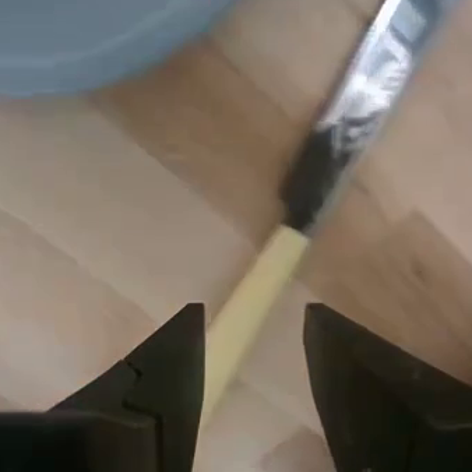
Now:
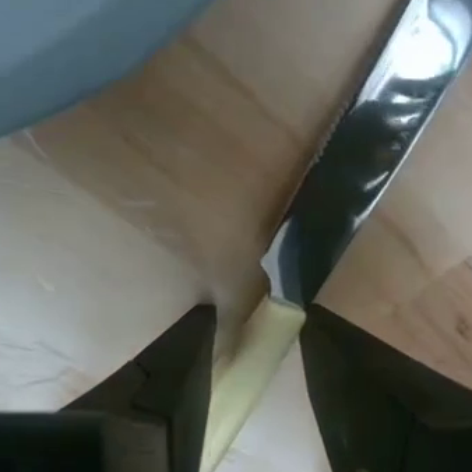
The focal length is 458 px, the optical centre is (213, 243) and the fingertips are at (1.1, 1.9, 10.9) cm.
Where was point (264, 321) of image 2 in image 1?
[273, 246]
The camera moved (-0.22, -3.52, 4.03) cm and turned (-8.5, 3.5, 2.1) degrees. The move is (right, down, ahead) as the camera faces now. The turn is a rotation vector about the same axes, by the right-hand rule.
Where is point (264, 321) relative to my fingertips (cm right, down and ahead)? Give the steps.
Match in image 1: (273, 246)
Lens distortion: small
With the camera's turn undone = (273, 246) rotated by (8.5, -3.5, -2.1) degrees = (244, 176)
Shift in y = 176 − 321 = -145 px
Pixels from centre = 176 − 243 = -67 px
Depth = (focal length × move down − pixels from centre × move ahead) / shift = (458 × (-3.52) − (-67) × 4.03) / (-145) = (-1612.16 − (-270.01)) / (-145) = -1342.15 / (-145) = 9.3 cm
Right of the camera = (x − centre x) × depth / focal length = (264 − 213) × 9.3 / 458 = 1.0 cm
Down from the camera = (y − centre y) × depth / focal length = (321 − 243) × 9.3 / 458 = 1.6 cm
Offset = (right, down, depth) − fingertips = (1.0, 1.6, 9.3) − (1.1, 1.9, 10.9) = (-0.1, -0.3, -1.6) cm
Between the fingers? yes
